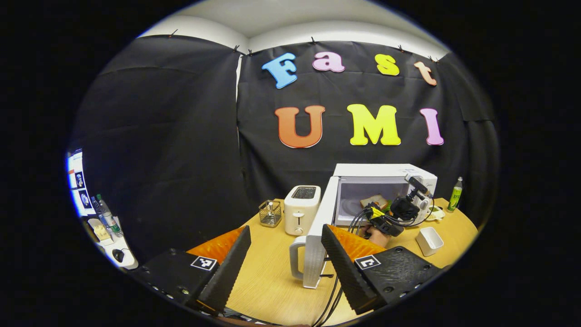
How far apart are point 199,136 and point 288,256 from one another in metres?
0.809

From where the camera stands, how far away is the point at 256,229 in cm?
55.3

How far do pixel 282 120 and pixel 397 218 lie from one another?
0.870 meters

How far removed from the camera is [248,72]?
35.00 inches

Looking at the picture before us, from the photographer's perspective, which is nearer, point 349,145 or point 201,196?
point 201,196

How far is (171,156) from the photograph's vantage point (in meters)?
0.581

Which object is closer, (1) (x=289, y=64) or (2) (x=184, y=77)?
(2) (x=184, y=77)

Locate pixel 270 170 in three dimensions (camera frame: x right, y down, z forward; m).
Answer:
(-0.126, 0.044, 0.974)

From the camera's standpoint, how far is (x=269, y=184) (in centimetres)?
101.7

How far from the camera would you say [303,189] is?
63.8 centimetres

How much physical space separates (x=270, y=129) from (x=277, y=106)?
0.608ft

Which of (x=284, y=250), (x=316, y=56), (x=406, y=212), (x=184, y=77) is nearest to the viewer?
(x=406, y=212)

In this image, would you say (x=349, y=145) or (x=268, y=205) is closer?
(x=268, y=205)

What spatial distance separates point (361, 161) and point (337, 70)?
74.4 centimetres

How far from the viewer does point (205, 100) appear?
0.712 metres

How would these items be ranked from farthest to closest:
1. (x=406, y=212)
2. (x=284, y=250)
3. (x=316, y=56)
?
1. (x=316, y=56)
2. (x=284, y=250)
3. (x=406, y=212)

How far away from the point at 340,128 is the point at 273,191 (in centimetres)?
67.2

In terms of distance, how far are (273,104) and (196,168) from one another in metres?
0.681

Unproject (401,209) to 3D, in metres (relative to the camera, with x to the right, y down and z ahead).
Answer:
(0.309, 0.138, 0.293)

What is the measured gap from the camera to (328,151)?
34.84 inches

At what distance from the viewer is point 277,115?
91.3 centimetres

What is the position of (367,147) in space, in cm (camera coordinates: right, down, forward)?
(49.9, -12.9, 82.2)

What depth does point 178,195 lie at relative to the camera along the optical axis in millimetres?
612
